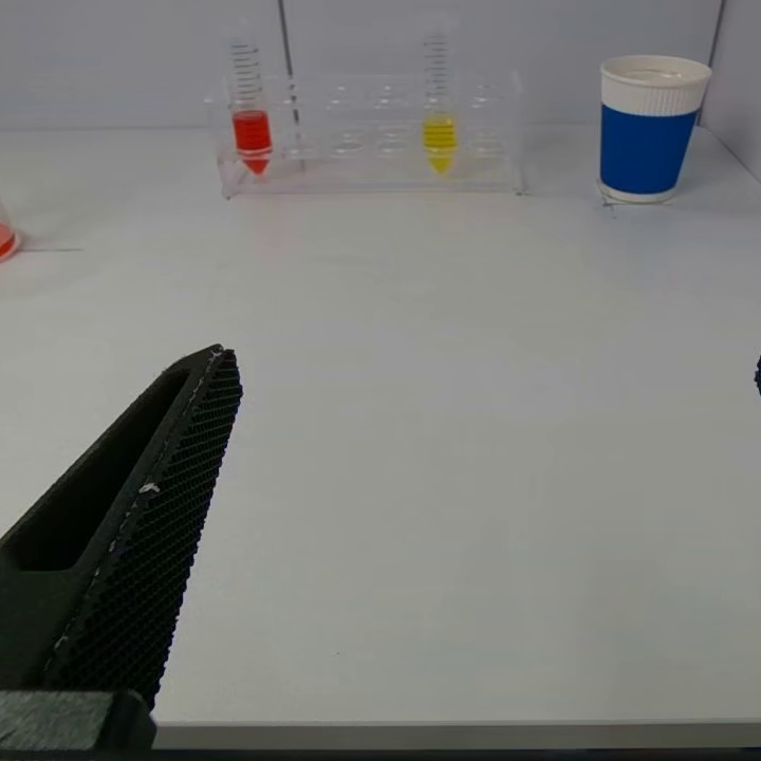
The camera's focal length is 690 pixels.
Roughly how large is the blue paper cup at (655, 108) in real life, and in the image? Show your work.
Real span ≈ 11.0 cm
Opposite edges: (654, 202), (656, 56)
Apparent span = sqrt((656 - 654)^2 + (202 - 56)^2) = 146 px
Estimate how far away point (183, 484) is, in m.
0.099
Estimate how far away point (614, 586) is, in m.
0.251
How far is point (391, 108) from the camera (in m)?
0.669
